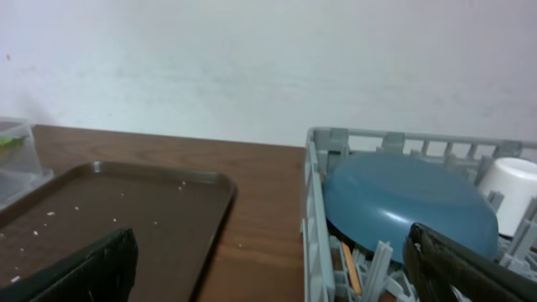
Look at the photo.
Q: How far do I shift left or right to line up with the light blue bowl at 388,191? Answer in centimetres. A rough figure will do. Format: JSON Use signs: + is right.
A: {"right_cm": 13}
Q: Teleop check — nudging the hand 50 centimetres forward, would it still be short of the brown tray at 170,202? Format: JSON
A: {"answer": false}
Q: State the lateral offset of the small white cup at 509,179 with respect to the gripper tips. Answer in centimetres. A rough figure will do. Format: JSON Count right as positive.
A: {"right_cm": 30}
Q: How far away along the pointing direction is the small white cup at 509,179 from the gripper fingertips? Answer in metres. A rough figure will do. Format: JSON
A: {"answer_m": 0.22}
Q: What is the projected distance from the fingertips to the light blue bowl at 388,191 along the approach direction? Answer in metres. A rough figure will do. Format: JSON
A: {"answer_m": 0.17}
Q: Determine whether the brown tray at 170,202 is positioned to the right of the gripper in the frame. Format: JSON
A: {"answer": false}
